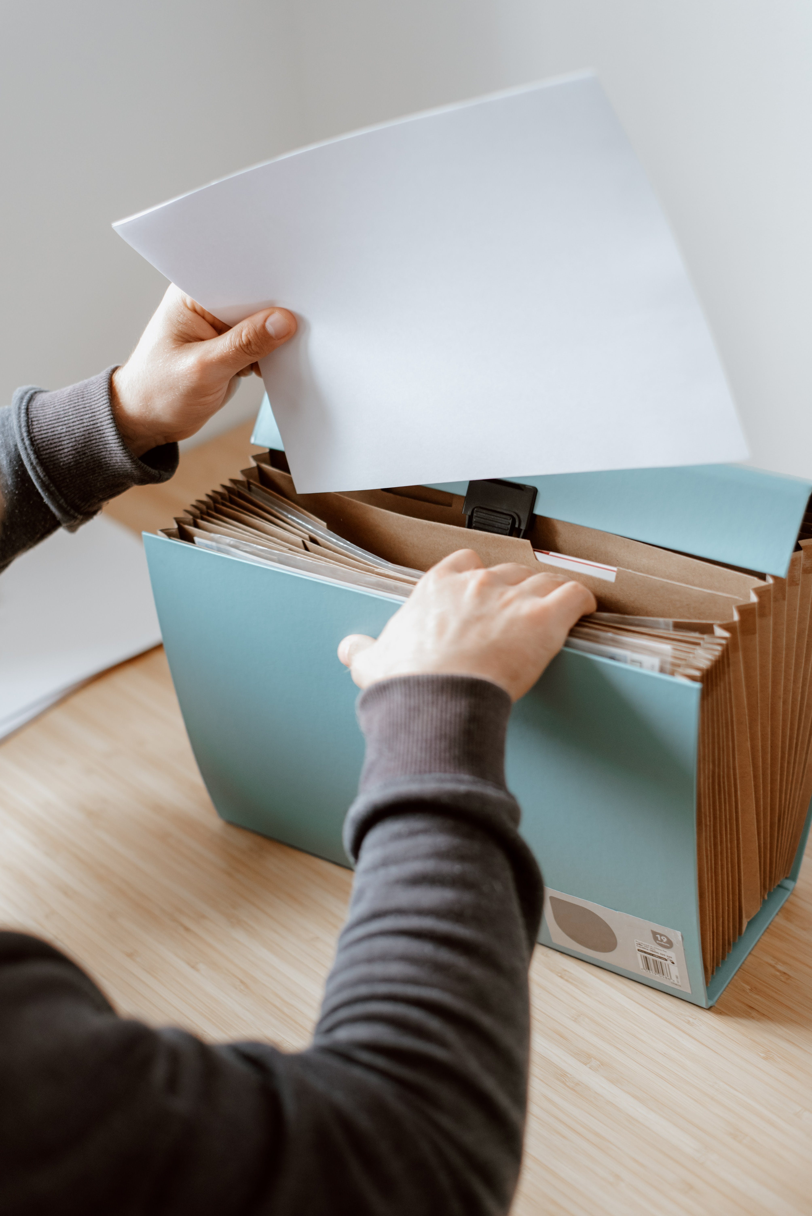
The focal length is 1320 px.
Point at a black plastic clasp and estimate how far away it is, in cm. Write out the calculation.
Pixel: (500, 507)
Opposite edges: (463, 505), (531, 510)
Apparent span = √((531 - 463)² + (510 - 505)²) = 68 px
Real span ≈ 4.0 cm
Depth = focal length × real span / apparent span = 1320 × 4.0 / 68 = 77.6 cm
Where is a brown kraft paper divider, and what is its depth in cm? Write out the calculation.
Pixel: (553, 539)
Opposite edges: (247, 470), (761, 583)
Apparent span = √((761 - 247)² + (583 - 470)²) = 526 px
Real span ≈ 29.9 cm
Depth = focal length × real span / apparent span = 1320 × 29.9 / 526 = 75.0 cm
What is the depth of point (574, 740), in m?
0.688
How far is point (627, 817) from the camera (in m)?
0.697
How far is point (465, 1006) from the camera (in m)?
0.529
